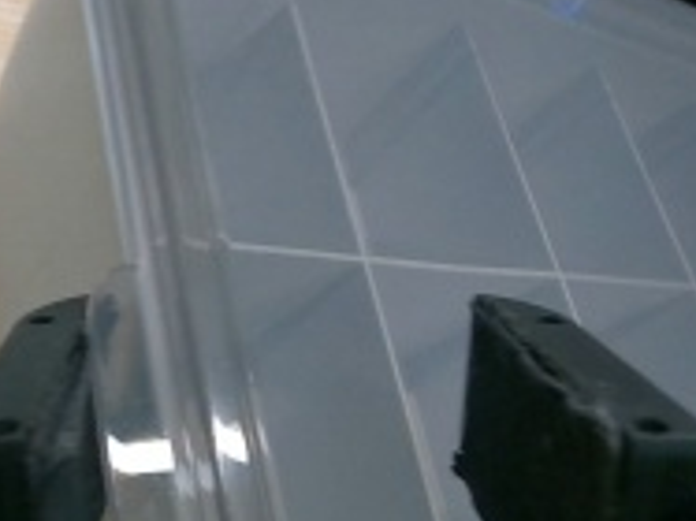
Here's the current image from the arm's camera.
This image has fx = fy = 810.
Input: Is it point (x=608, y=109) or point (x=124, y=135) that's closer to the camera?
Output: point (x=124, y=135)
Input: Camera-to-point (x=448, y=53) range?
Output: 0.223 metres
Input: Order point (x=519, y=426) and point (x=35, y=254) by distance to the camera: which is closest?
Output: point (x=519, y=426)
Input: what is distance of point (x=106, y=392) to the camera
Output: 0.081 metres
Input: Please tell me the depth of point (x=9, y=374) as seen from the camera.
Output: 0.075 metres
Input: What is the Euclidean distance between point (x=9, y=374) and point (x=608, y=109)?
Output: 0.224 metres
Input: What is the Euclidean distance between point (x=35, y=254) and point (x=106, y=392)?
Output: 0.071 metres
